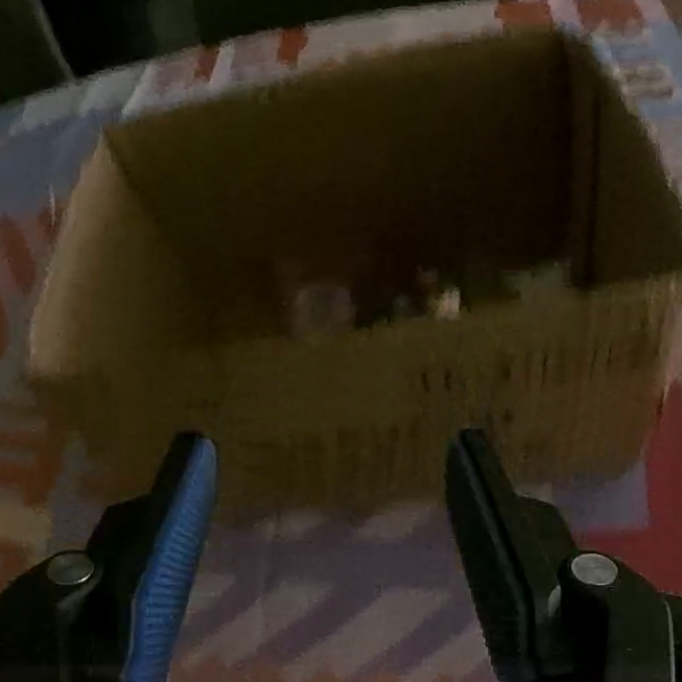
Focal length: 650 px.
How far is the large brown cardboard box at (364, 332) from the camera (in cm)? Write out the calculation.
Real span ≈ 19.6 cm
Opposite edges: (330, 68), (386, 499)
Span in pixels = √((386 - 330)² + (499 - 68)²) = 435 px
Depth = focal length × real span / span in pixels = 650 × 19.6 / 435 = 29.3 cm
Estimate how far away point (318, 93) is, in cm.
28.6
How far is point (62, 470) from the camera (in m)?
0.364
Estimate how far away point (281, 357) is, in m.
0.189
